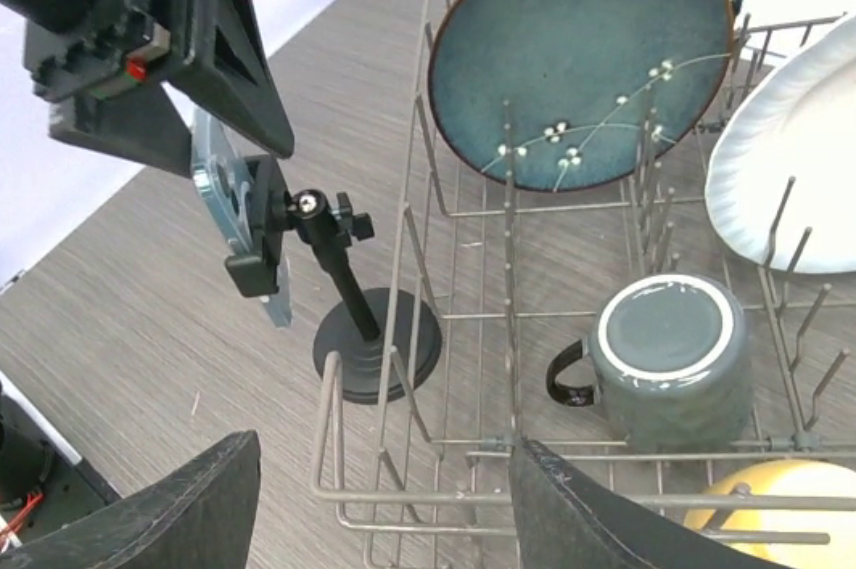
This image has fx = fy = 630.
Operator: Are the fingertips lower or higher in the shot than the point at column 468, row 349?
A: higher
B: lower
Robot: B
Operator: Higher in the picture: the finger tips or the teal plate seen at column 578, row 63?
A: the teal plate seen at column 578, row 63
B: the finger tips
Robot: A
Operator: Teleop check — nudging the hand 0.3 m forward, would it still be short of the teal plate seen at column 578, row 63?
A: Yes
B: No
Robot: A
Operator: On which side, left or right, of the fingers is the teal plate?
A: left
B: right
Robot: B
